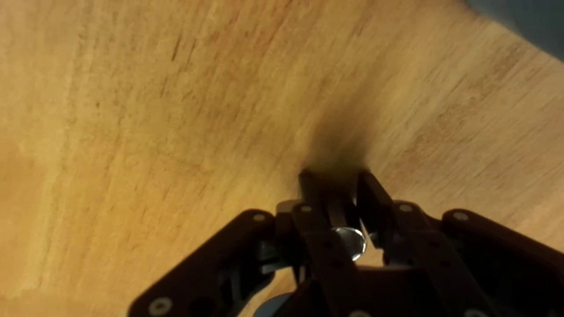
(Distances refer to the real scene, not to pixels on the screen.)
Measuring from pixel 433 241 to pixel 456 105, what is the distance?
7.9 centimetres

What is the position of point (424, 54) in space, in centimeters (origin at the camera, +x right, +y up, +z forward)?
(6.0, 4.5, 13.7)

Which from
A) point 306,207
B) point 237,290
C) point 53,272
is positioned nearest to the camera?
point 237,290

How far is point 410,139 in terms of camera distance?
0.158 meters

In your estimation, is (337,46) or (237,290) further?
(337,46)

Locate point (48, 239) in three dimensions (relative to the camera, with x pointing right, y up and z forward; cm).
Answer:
(-14.3, -4.9, 19.8)

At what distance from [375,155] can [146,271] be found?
163 mm

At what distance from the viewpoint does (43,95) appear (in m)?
0.150

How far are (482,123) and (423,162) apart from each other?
0.103ft

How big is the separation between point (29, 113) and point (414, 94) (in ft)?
0.595

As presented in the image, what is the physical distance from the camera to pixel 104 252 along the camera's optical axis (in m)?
0.203

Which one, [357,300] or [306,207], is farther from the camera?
[306,207]

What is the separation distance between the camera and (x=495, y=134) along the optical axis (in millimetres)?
156

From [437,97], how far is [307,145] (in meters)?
0.063

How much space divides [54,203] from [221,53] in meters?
0.132

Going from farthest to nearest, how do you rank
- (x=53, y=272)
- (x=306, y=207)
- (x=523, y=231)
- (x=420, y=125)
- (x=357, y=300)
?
(x=53, y=272) > (x=523, y=231) > (x=420, y=125) > (x=306, y=207) > (x=357, y=300)

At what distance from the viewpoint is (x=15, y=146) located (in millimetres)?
164

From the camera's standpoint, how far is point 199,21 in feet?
0.435

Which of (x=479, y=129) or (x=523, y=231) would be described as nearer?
(x=479, y=129)

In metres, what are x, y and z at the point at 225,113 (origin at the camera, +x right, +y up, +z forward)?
(-0.027, 0.022, 0.153)

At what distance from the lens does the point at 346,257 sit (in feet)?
0.299

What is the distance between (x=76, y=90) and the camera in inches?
5.85

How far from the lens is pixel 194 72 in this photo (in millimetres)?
143
